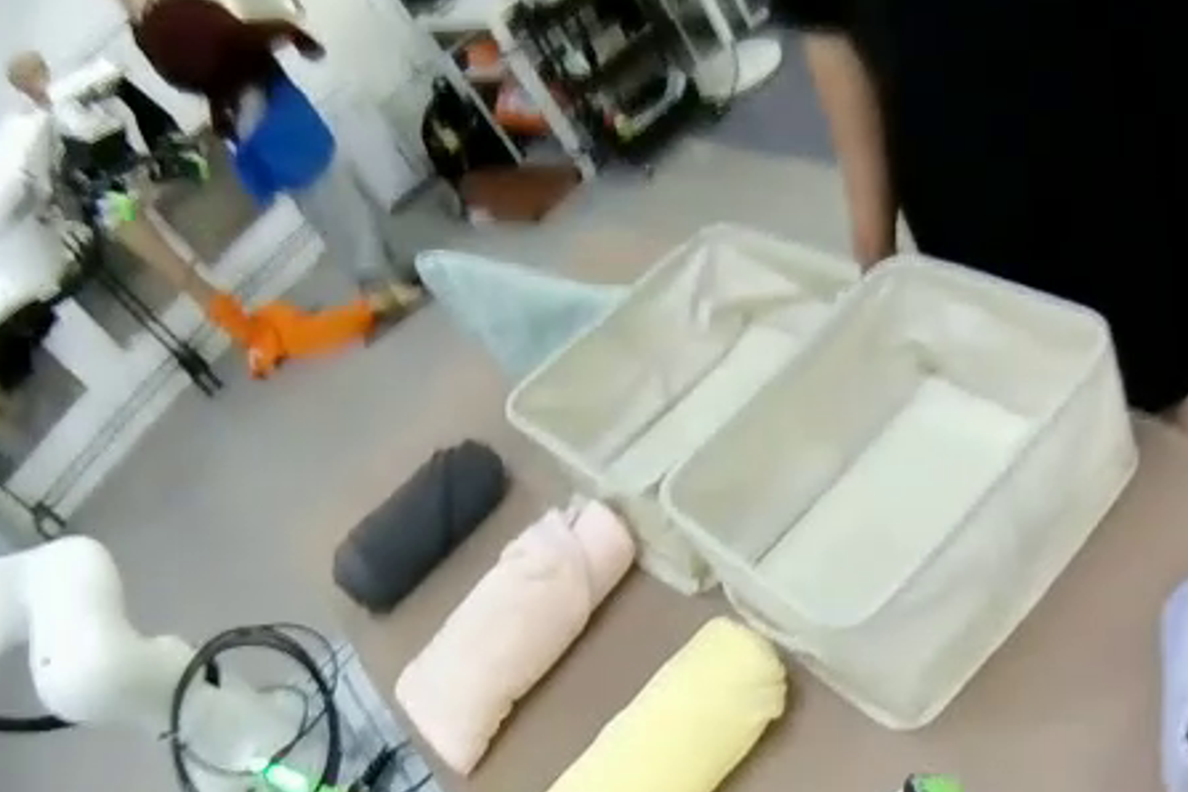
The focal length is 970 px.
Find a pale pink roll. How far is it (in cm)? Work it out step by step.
Location: (554, 575)
Endpoints: (470, 591), (556, 659)
Span in the image = √((556 - 470)² + (659 - 591)²) = 110 px
Real span ≈ 9.1 cm
Distance from the camera = focal length · real span / span in the image = 970 · 9.1 / 110 = 80.2 cm
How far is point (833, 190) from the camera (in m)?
2.656
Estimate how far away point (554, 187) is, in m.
3.438
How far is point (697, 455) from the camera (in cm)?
70.6
